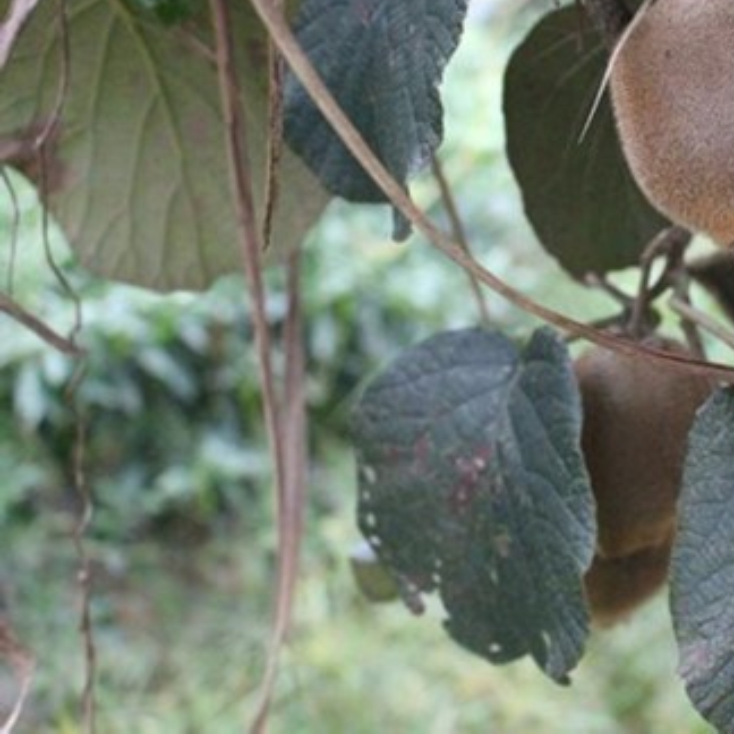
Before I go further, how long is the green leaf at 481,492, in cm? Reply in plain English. End to end, the green leaf at 481,492 spans about 10.0 centimetres.
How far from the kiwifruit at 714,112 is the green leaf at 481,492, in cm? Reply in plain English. The estimated distance from the kiwifruit at 714,112 to the green leaf at 481,492 is 14.6 centimetres.
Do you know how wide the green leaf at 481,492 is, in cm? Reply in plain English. Side to side, the width of the green leaf at 481,492 is about 6.2 centimetres.
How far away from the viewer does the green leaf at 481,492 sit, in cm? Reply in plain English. The depth at the green leaf at 481,492 is 69.7 centimetres.
